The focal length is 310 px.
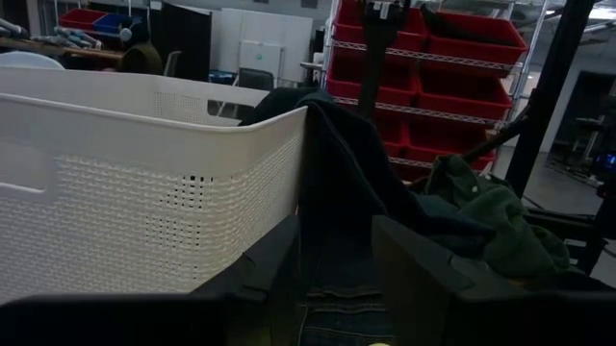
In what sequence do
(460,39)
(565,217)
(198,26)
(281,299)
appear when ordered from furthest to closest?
(198,26) → (460,39) → (565,217) → (281,299)

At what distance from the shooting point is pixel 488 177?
65.3cm

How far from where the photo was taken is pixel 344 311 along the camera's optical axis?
1.092 ft

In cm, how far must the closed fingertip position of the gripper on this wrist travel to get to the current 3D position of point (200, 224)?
11.3

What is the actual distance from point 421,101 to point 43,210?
218.8 cm

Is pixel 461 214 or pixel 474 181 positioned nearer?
pixel 461 214

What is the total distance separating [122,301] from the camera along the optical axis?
0.114ft

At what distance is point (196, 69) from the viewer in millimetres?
3349

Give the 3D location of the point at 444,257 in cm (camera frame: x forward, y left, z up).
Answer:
(7.3, -3.2, -1.9)

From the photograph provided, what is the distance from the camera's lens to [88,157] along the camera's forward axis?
188mm

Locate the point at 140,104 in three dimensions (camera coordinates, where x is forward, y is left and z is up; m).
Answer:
(0.492, 0.270, 0.114)

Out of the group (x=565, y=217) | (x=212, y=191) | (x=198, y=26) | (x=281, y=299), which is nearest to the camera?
(x=281, y=299)

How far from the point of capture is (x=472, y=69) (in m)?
2.12

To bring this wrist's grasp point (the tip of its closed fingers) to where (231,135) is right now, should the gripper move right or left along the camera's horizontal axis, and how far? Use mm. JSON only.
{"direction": "left", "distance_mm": 55}

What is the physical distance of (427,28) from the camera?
205.6 centimetres

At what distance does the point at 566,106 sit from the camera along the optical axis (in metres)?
4.38

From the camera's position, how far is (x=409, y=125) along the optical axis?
7.302ft

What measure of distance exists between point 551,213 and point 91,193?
0.90m

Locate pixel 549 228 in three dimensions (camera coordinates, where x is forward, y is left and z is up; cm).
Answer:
(70.7, -54.8, -12.0)

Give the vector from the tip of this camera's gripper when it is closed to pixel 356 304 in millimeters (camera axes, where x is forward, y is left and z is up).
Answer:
(234, -41, -123)

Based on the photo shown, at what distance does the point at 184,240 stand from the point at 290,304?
5.36 inches

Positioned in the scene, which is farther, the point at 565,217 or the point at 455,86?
the point at 455,86

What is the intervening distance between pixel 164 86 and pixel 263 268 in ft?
1.77

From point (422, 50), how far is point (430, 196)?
1.78 m

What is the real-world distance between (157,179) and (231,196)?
44mm

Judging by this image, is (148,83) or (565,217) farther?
(565,217)

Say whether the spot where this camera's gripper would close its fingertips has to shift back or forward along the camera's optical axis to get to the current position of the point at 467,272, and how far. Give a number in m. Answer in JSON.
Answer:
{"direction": "back", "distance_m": 0.044}
